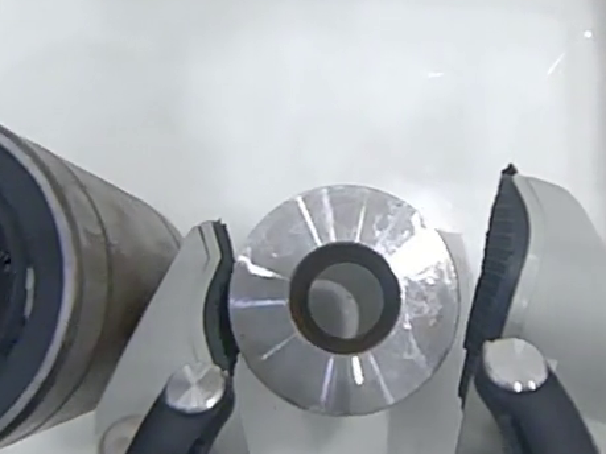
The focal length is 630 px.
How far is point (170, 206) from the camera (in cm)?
15.7
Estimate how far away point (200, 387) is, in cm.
8.8
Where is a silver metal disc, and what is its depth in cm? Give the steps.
Pixel: (345, 288)
Edge pixels: (344, 185), (344, 415)
Size in the image = 415 - 185 = 230 px
Physical size ≈ 3.8 cm
Distance from the camera = focal length · physical size / size in the image = 630 · 3.8 / 230 = 10.4 cm
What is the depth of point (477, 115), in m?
0.161
